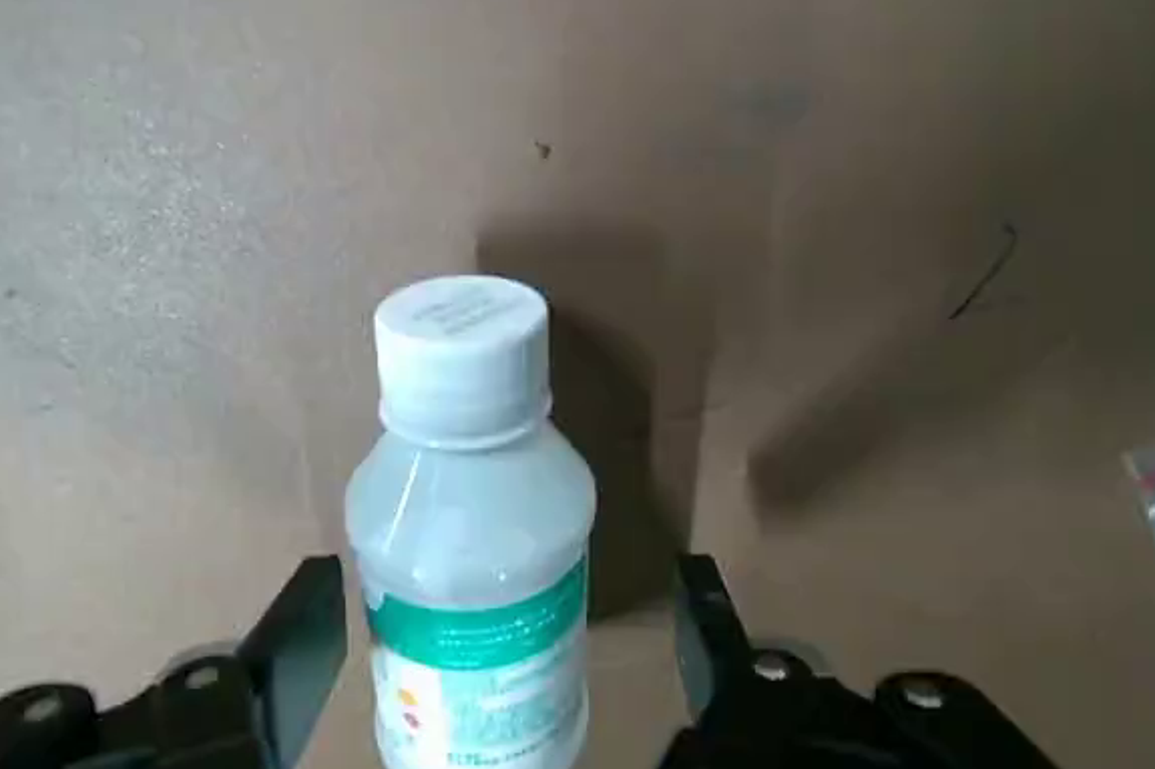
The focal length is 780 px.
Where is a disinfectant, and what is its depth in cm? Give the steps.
Position in the image: (471, 567)
Opposite edges: (346, 530), (591, 530)
Size in pixels = 591 − 346 = 245 px
True size ≈ 4.3 cm
Depth = focal length × true size / size in pixels = 780 × 4.3 / 245 = 13.7 cm
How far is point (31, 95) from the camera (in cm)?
14.3
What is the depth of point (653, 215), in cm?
14.4
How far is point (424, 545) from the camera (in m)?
0.13
